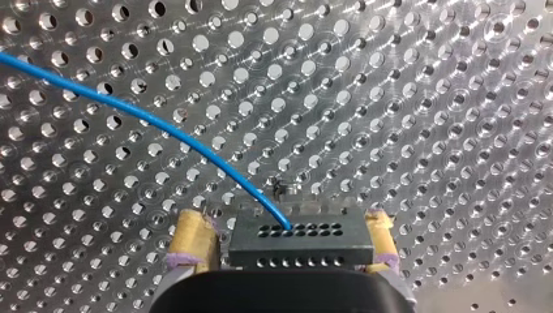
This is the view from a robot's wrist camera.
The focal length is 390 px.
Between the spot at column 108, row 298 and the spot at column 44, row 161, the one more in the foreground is the spot at column 44, row 161.
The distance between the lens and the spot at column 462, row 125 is 27.0 centimetres.
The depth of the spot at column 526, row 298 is 33.8 centimetres.
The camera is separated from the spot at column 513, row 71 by 25.5 centimetres.
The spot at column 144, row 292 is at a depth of 31.1 centimetres.
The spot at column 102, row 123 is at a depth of 25.5 centimetres.
